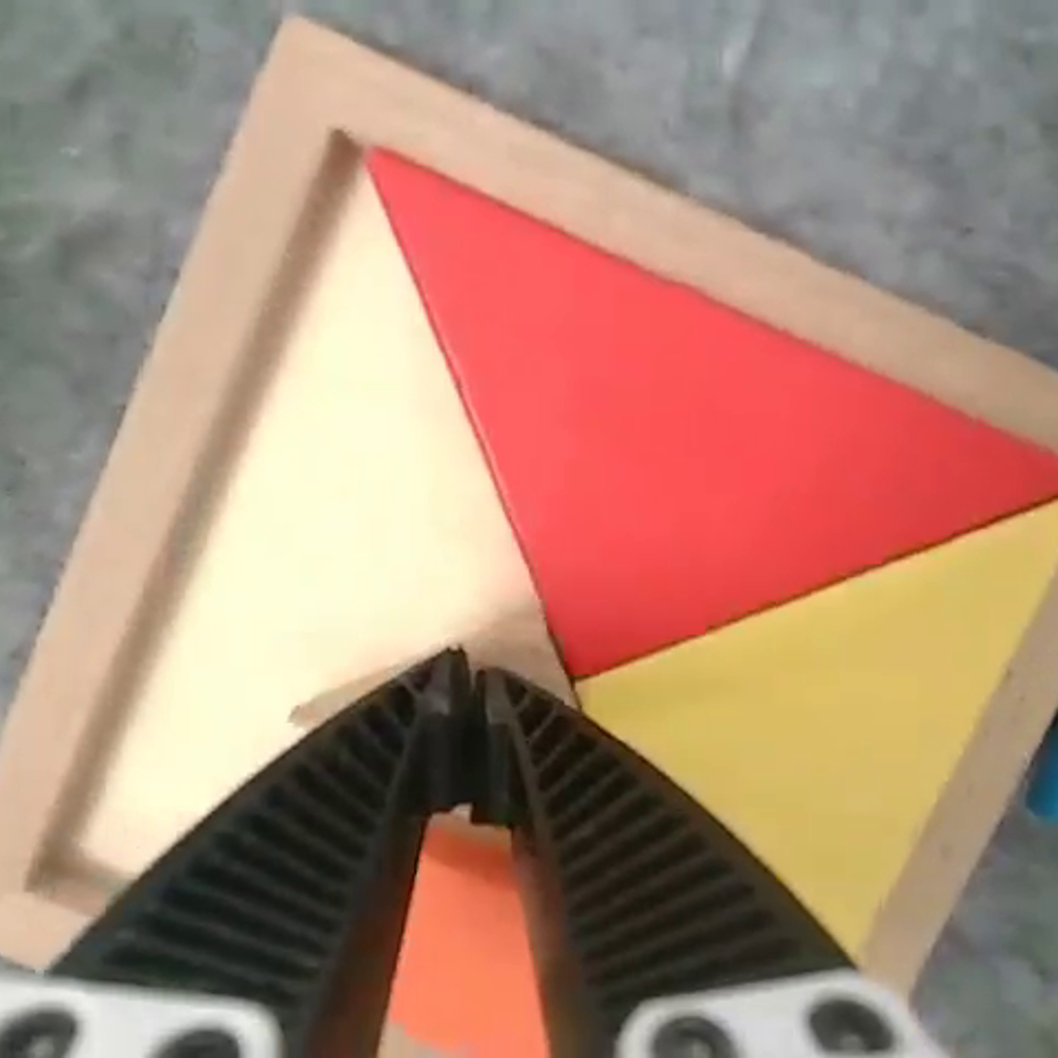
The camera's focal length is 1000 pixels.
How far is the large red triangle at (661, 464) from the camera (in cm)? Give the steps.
Physical span ≈ 4.8 cm
Endpoints: (569, 669), (731, 310)
Span in the image = √((731 − 569)² + (669 − 310)²) = 394 px
Depth = focal length × physical span / span in the image = 1000 × 4.8 / 394 = 12.2 cm
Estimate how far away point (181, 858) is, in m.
0.090
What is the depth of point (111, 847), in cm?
13.1
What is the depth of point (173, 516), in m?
0.123
